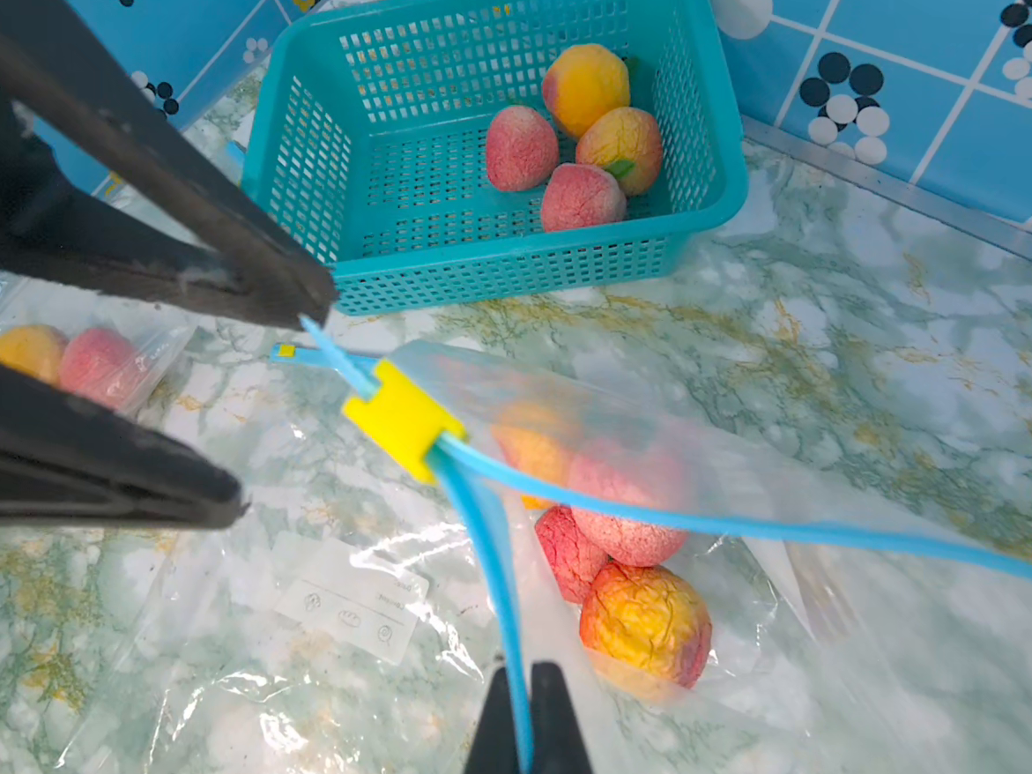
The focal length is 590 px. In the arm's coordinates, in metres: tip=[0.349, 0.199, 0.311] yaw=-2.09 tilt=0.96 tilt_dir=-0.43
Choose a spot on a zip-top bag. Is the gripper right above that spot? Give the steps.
Zip-top bag: pixel (909, 623)
Going straight down, the gripper lands at: (567, 703)
Offset right in the image ≈ 0.201 m
Offset up in the image ≈ 0.041 m
Image right, in the arm's axes = (cos(yaw), sin(yaw)) = (cos(-2.09), sin(-2.09)) = (-0.496, -0.868)
Image up, in the arm's axes = (-sin(yaw), cos(yaw)) = (0.868, -0.496)
Move = offset right × image right + offset up × image up = 0.201 × (-0.496, -0.868) + 0.041 × (0.868, -0.496) = (-0.064, -0.195) m
Goal = tip + move = (0.349, 0.199) + (-0.064, -0.195) = (0.285, 0.004) m
Distance to move = √((-0.064)² + (-0.195)²) = 0.205 m
Lined up (within 0.02 m)? 0.205 ≥ 0.02, so no
